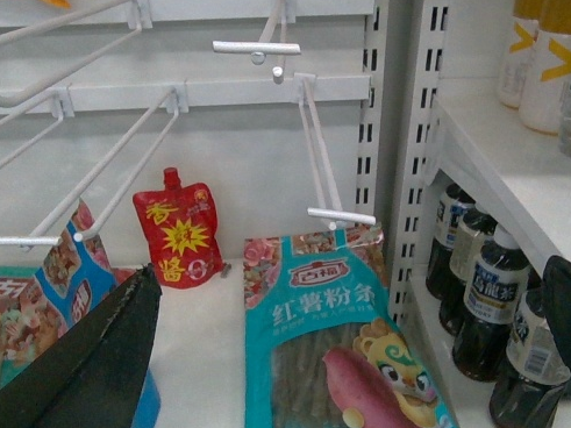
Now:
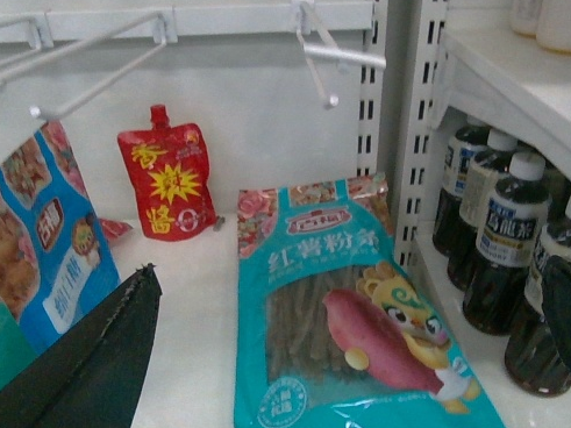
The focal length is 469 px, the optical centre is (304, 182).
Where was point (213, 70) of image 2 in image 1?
[221, 133]
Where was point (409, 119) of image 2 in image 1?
[404, 173]
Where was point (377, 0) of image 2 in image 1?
[374, 70]
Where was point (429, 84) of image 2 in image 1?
[423, 143]
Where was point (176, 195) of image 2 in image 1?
[186, 248]
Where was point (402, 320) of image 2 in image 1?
[395, 378]
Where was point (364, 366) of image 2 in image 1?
[360, 426]
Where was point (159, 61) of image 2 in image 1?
[171, 125]
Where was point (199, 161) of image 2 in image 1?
[208, 216]
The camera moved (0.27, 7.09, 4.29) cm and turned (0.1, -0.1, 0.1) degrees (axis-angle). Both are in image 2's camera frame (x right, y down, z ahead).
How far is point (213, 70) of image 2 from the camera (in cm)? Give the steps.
Match in image 1: (221, 133)
Lens distortion: small
Corrected for the turn = (221, 133) rotated by (-0.1, 0.1, -0.1) degrees = (222, 134)
Disparity in y = 134 - 70 = 64 px
Pixels from centre = 134 - 182 = -48 px
Depth = (focal length · move down - pixels from centre · move ahead) / disparity = (469 · 7.09 - (-48) · 4.29) / 64 = (3325.21 - (-205.92)) / 64 = 3531.13 / 64 = 55.2 cm
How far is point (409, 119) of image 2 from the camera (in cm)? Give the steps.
Match in image 1: (404, 173)
Lens distortion: small
Corrected for the turn = (404, 173) rotated by (-0.1, 0.1, -0.1) degrees = (405, 174)
Disparity in y = 174 - 119 = 55 px
Pixels from centre = 174 - 182 = -8 px
Depth = (focal length · move down - pixels from centre · move ahead) / disparity = (469 · 7.09 - (-8) · 4.29) / 55 = (3325.21 - (-34.32)) / 55 = 3359.53 / 55 = 61.1 cm
